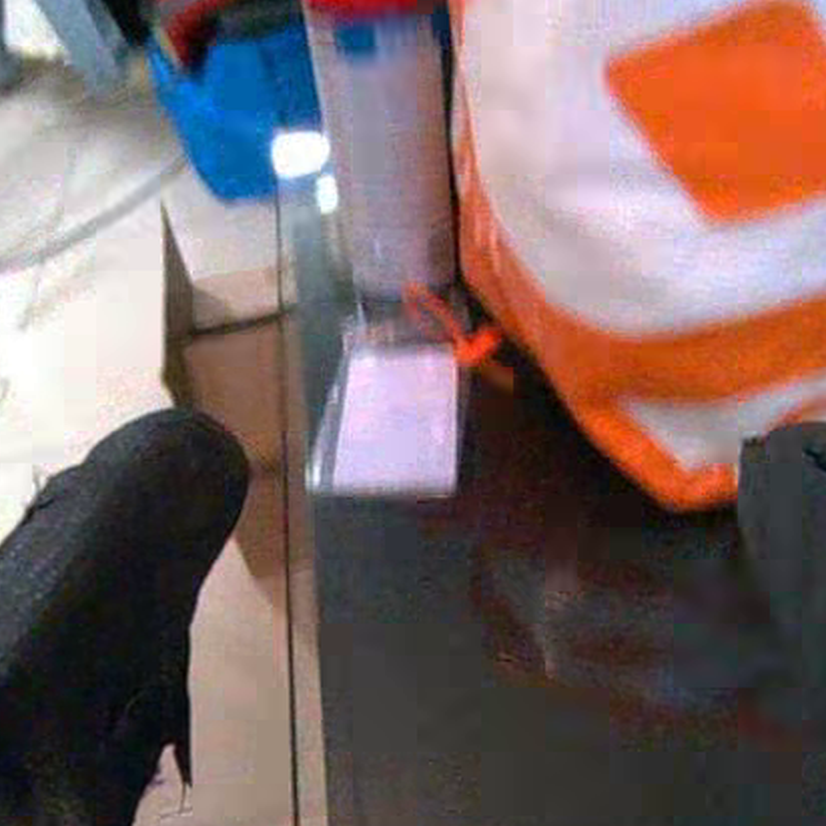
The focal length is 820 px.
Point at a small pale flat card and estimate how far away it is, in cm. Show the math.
Position in the image: (395, 420)
Opposite edges: (341, 420), (458, 420)
Span in pixels = 458 − 341 = 117 px
Actual span ≈ 5.4 cm
Distance from the camera = focal length × actual span ÷ span in pixels = 820 × 5.4 ÷ 117 = 37.8 cm
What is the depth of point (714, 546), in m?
0.321
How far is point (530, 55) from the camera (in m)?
0.235
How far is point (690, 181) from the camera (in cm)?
23.2
